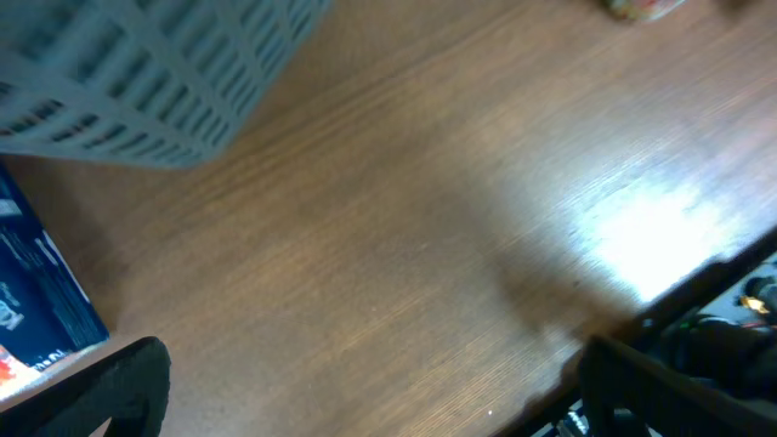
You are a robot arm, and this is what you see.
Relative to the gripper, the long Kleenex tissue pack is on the left.
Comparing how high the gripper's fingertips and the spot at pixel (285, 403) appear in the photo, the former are higher.
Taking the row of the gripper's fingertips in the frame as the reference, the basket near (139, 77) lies above it.
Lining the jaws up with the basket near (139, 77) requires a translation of 11cm left and 5cm up.
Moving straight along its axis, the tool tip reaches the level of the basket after 11cm.
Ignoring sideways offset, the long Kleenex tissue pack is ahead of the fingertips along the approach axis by 16cm.
